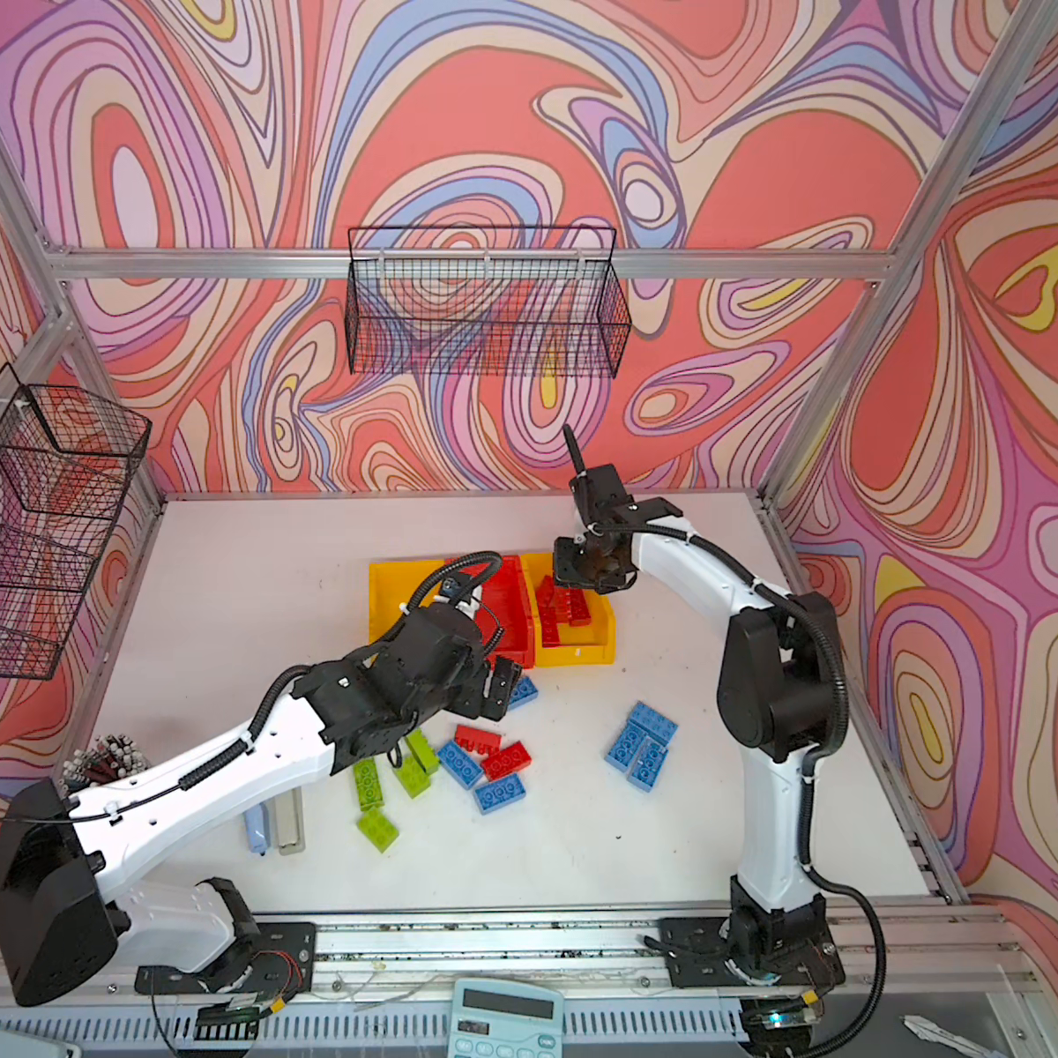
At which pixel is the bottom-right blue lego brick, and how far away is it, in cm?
(646, 768), 88.3 cm
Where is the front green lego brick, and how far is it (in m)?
(383, 833), 0.832 m
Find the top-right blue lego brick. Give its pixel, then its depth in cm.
(646, 721), 92.6 cm
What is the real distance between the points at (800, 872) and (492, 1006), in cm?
34.8
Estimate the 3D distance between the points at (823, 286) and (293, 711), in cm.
100.2
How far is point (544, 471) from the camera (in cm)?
126.3
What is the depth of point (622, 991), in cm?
73.1
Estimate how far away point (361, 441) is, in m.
1.203
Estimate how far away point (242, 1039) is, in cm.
72.0
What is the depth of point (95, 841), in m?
0.414
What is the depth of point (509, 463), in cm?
124.6
